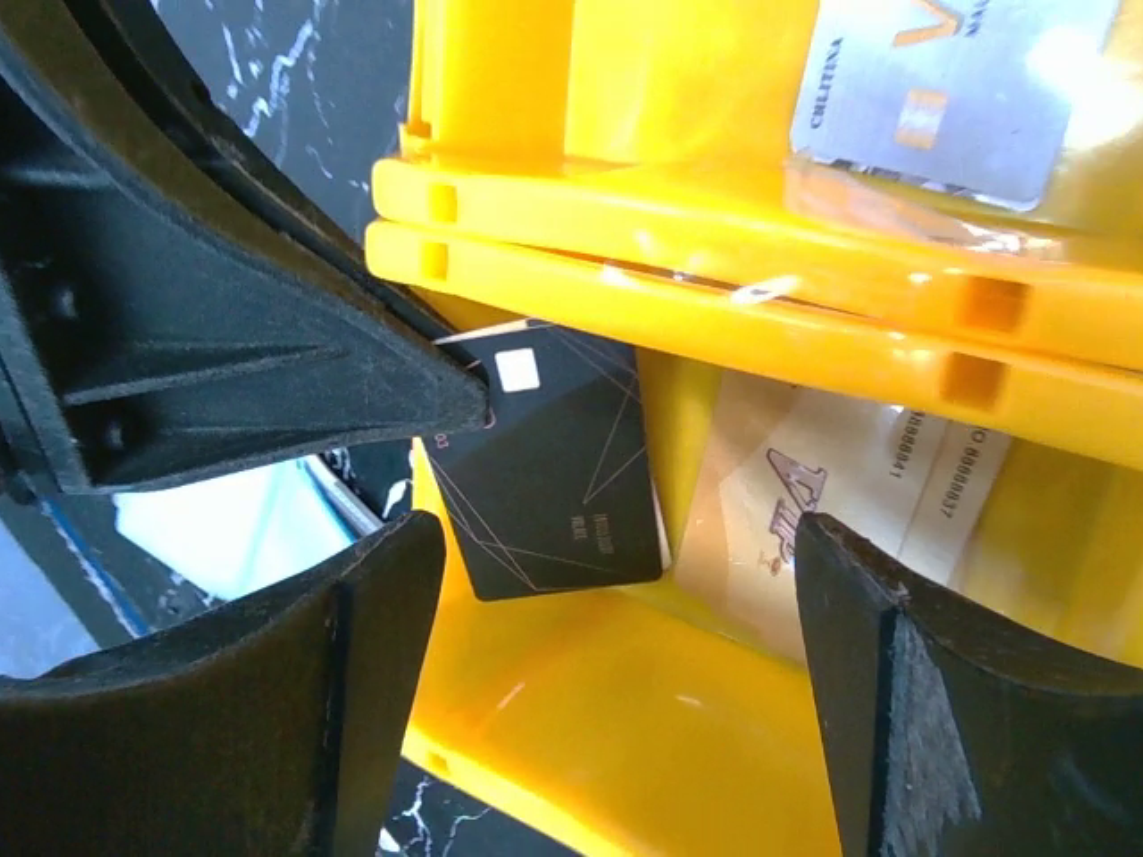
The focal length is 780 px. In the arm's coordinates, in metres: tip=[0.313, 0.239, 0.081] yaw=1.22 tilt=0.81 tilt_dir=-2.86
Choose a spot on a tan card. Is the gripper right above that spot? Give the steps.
Tan card: at (843, 482)
Going straight down, the gripper lands at: (740, 456)
Error right in the picture ≈ 0.028 m
Error up in the picture ≈ -0.003 m
Picture right, in the arm's axes = (cos(yaw), sin(yaw)) = (cos(1.22), sin(1.22)) = (0.344, 0.939)
Picture up, in the arm's axes = (-sin(yaw), cos(yaw)) = (-0.939, 0.344)
Move = error right × picture right + error up × picture up = 0.028 × (0.344, 0.939) + (-0.003) × (-0.939, 0.344) = (0.012, 0.025) m
Goal = tip + move = (0.313, 0.239) + (0.012, 0.025) = (0.325, 0.264) m
Distance to move = √(0.012² + 0.025²) = 0.028 m
Lined up (within 0.02 m)? 0.028 ≥ 0.02, so no
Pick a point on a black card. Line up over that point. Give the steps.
Black card: at (550, 465)
Going straight down, the gripper lands at: (740, 456)
Error right in the picture ≈ -0.038 m
Error up in the picture ≈ -0.001 m
Picture right, in the arm's axes = (cos(yaw), sin(yaw)) = (cos(1.22), sin(1.22)) = (0.344, 0.939)
Picture up, in the arm's axes = (-sin(yaw), cos(yaw)) = (-0.939, 0.344)
Move = error right × picture right + error up × picture up = -0.038 × (0.344, 0.939) + (-0.001) × (-0.939, 0.344) = (-0.012, -0.036) m
Goal = tip + move = (0.313, 0.239) + (-0.012, -0.036) = (0.301, 0.203) m
Distance to move = √((-0.012)² + (-0.036)²) = 0.038 m
Lined up before the move (within 0.02 m)? 0.038 ≥ 0.02, so no
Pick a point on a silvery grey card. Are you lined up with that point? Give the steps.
Silvery grey card: at (951, 90)
Going straight down, the gripper lands at: (740, 456)
Error right in the picture ≈ 0.045 m
Error up in the picture ≈ 0.083 m
Picture right, in the arm's axes = (cos(yaw), sin(yaw)) = (cos(1.22), sin(1.22)) = (0.344, 0.939)
Picture up, in the arm's axes = (-sin(yaw), cos(yaw)) = (-0.939, 0.344)
Move = error right × picture right + error up × picture up = 0.045 × (0.344, 0.939) + 0.083 × (-0.939, 0.344) = (-0.062, 0.071) m
Goal = tip + move = (0.313, 0.239) + (-0.062, 0.071) = (0.251, 0.310) m
Distance to move = √((-0.062)² + 0.071²) = 0.094 m
Lined up (within 0.02 m)? 0.094 ≥ 0.02, so no
